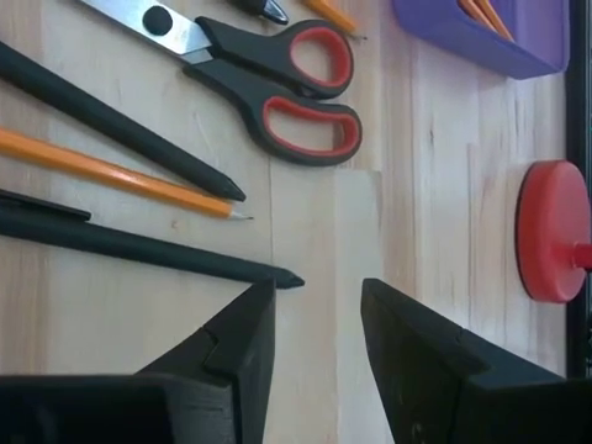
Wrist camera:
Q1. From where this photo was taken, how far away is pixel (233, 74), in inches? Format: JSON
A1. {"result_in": 6.7}

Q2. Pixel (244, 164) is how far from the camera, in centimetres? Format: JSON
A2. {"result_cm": 18.4}

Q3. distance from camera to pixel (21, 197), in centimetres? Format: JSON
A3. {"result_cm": 12.3}

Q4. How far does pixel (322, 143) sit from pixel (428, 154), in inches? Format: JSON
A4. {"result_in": 4.2}

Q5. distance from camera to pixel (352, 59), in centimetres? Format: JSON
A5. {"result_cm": 21.7}

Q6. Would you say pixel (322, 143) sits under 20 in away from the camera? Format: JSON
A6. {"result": true}

